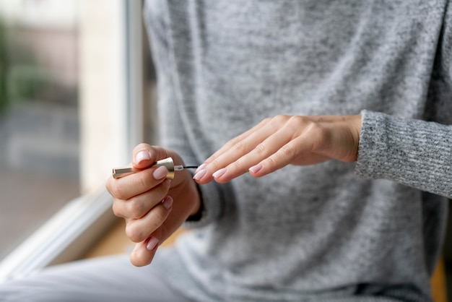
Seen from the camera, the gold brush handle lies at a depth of 27.8 inches.
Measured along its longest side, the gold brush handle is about 3.2 inches.
